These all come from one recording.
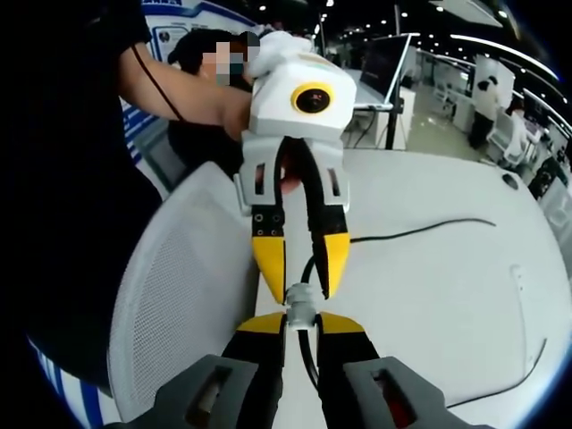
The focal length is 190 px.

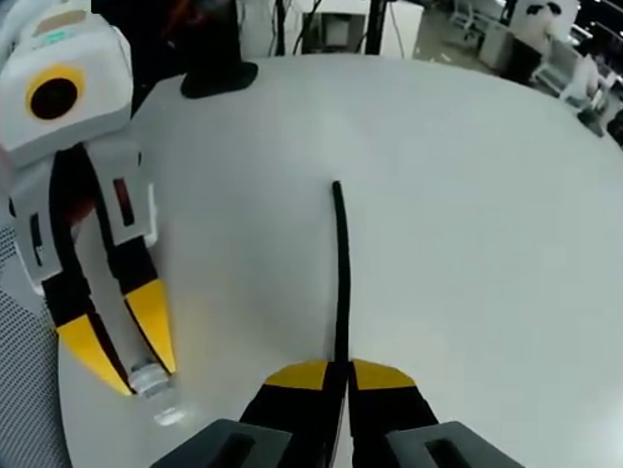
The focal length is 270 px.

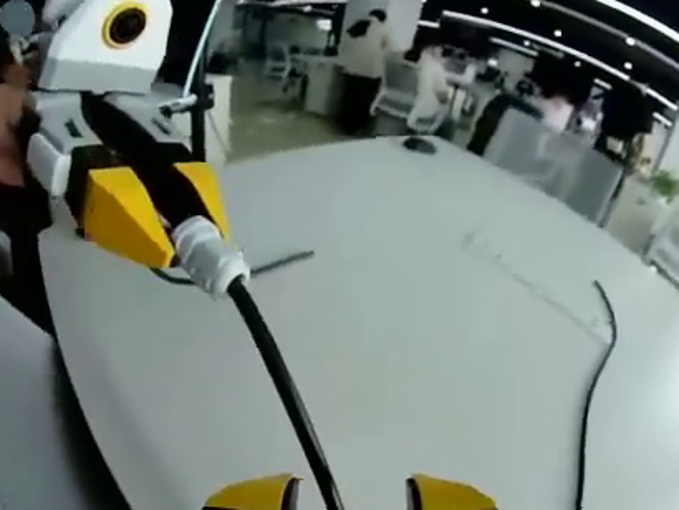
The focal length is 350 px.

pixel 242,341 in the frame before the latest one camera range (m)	0.126
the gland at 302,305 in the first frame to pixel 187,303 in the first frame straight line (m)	0.208
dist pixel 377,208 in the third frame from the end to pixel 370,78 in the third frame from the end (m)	0.504
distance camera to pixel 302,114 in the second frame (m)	0.237
